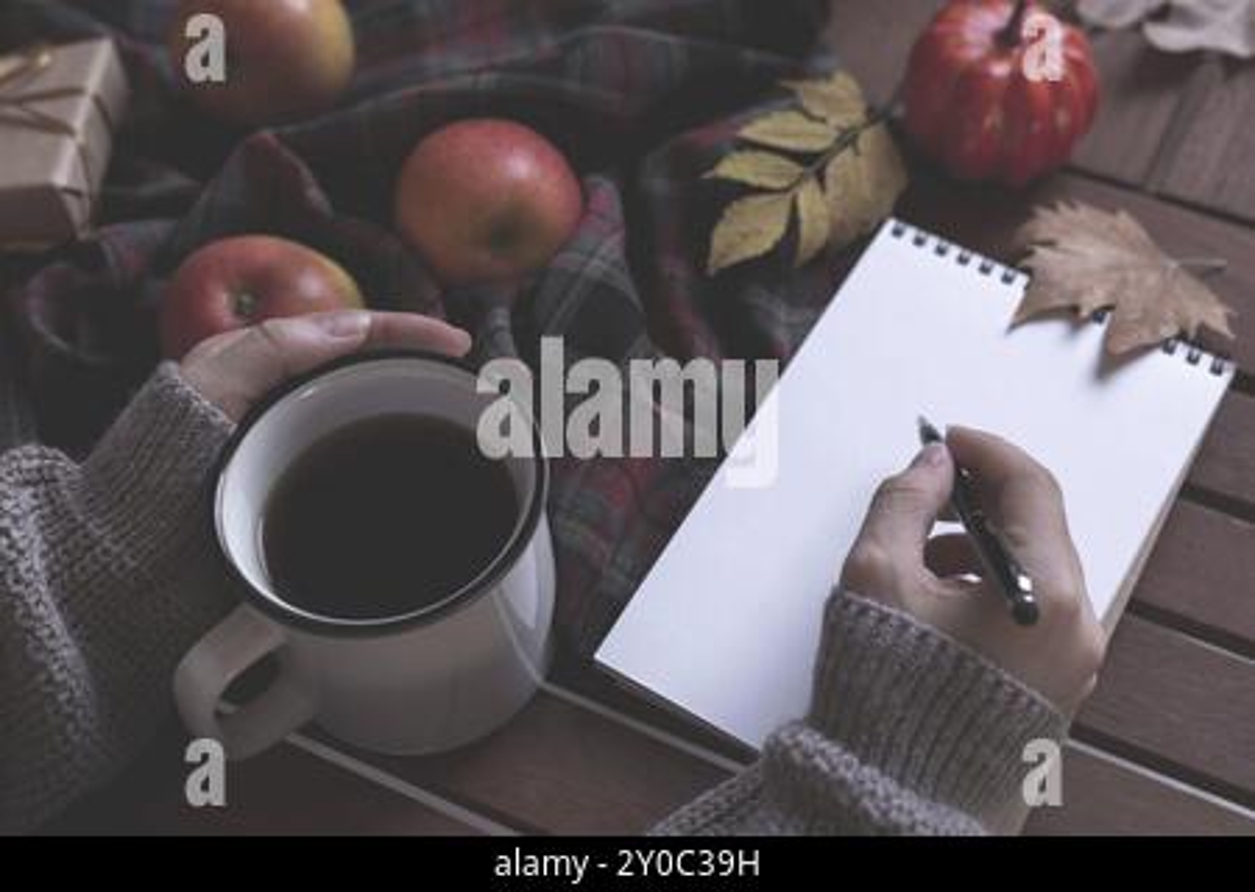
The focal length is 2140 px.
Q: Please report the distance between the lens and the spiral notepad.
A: 27 inches
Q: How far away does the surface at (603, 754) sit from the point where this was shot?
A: 26 inches
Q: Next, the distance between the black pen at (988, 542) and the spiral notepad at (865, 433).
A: 3 inches
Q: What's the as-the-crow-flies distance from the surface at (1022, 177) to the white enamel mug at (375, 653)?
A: 12 inches
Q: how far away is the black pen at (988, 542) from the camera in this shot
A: 24 inches
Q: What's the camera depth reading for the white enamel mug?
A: 23 inches
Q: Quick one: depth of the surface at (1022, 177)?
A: 29 inches
